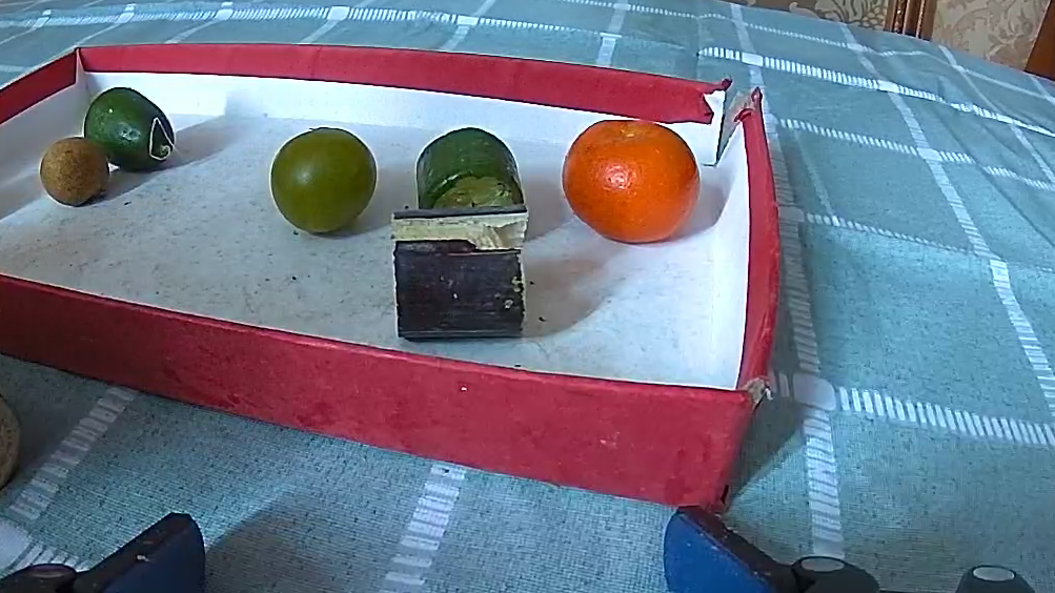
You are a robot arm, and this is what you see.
If sunlight bounced off a mirror at the brown round fruit seen at (x=76, y=171) and landed on the green round fruit seen at (x=323, y=179), which way in the frame would the reflected light travel, right or left? Answer in JSON. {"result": "right"}
If the green round fruit seen at (x=323, y=179) and the brown round fruit seen at (x=76, y=171) swapped places, would the green round fruit seen at (x=323, y=179) end up farther right in the picture? Answer in JSON. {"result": "no"}
Suppose the robot wants the tray seen at (x=339, y=389) to leave its view as fast as possible. Should it rotate the camera right or left? Answer in JSON. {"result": "right"}
